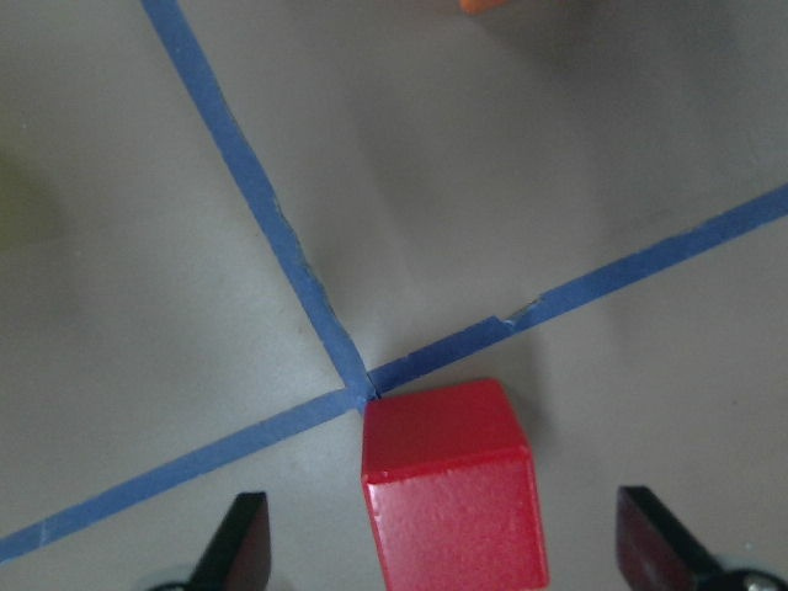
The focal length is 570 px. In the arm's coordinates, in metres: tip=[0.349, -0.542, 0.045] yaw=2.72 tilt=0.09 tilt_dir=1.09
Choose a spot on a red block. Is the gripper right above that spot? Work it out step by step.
Red block: at (452, 498)
Spot straight below the gripper: (438, 500)
Gap right in the picture: about 0.004 m
Gap up in the picture: about 0.001 m
Picture right, in the arm's axes = (cos(yaw), sin(yaw)) = (cos(2.72), sin(2.72)) = (-0.912, 0.409)
Picture up, in the arm's axes = (-sin(yaw), cos(yaw)) = (-0.409, -0.912)
Move = gap right * picture right + gap up * picture up = 0.004 * (-0.912, 0.409) + 0.001 * (-0.409, -0.912) = (-0.004, 0.001) m
New position = tip + move = (0.349, -0.542) + (-0.004, 0.001) = (0.345, -0.541) m
Length of the move = sqrt((-0.004)^2 + 0.001^2) = 0.004 m
Lined up (within 0.02 m)? 0.004 < 0.02, so yes
